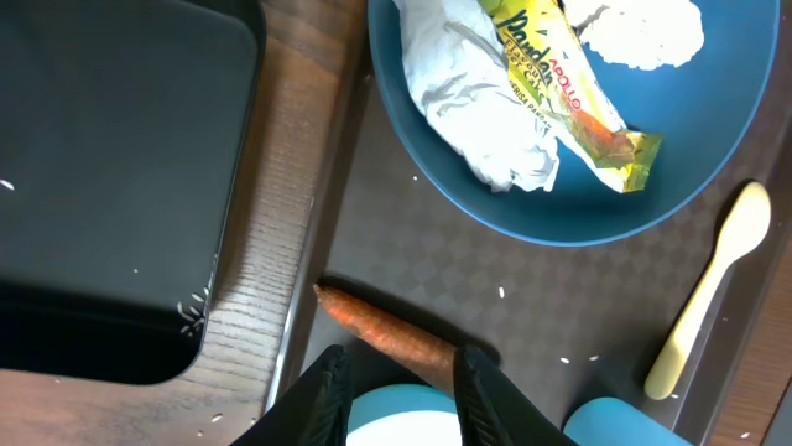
[INFO] distance from fingertips to the brownish carrot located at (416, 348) (inches): 5
[INFO] gap fingertips the yellow spoon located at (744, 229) (inches): 11
